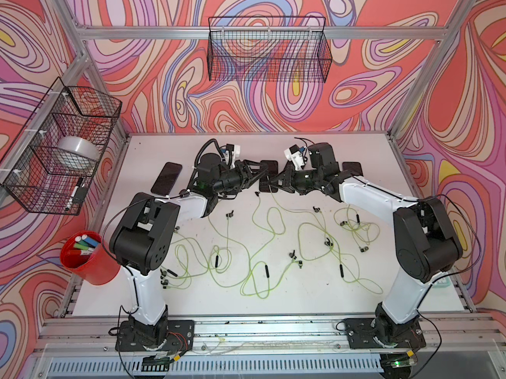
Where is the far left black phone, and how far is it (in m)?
(165, 181), 1.045 m
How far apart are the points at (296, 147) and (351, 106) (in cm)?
44.1
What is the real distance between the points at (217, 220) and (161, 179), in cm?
27.8
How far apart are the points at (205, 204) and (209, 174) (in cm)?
7.8
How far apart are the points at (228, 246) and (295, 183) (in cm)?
30.4
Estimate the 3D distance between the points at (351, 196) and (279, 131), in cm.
66.0
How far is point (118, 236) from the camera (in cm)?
52.0
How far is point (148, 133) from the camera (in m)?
1.262
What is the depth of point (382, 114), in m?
1.204
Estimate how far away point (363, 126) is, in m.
1.261
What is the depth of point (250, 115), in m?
1.205
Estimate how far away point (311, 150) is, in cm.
76.2
